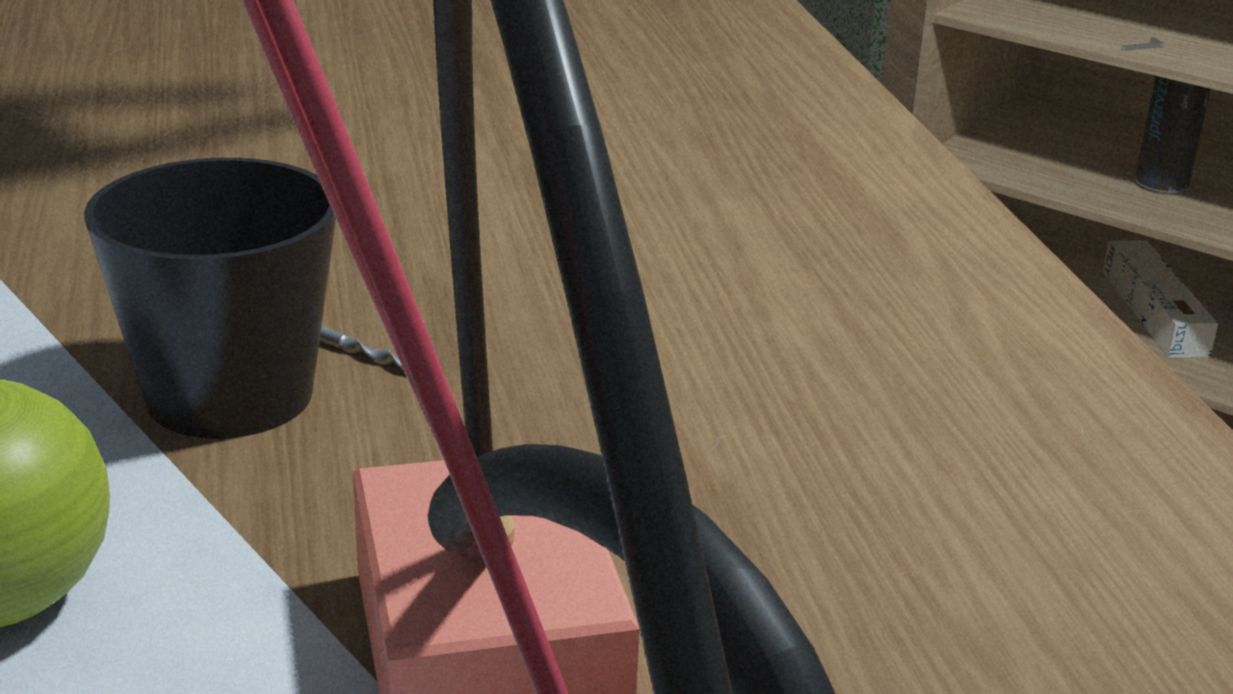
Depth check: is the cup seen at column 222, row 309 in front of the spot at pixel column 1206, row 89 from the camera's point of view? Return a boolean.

true

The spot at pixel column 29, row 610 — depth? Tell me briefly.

The depth is 0.484 metres.

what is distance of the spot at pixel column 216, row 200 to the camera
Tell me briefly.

The depth is 0.625 metres.

